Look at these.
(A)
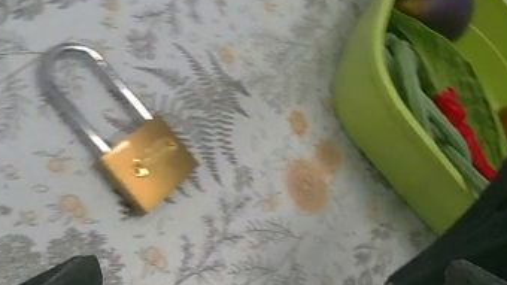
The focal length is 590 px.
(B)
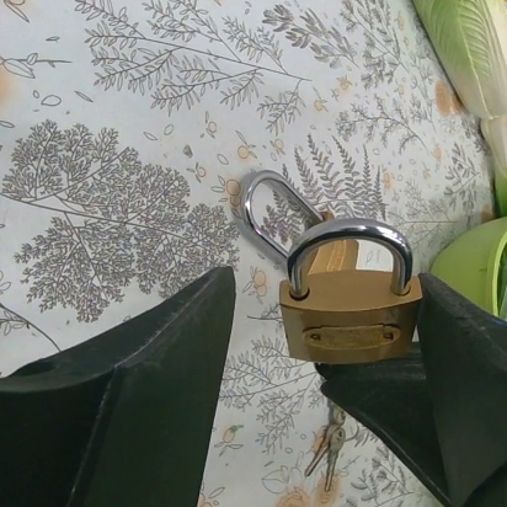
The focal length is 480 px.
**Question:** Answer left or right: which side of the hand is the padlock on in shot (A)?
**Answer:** Left

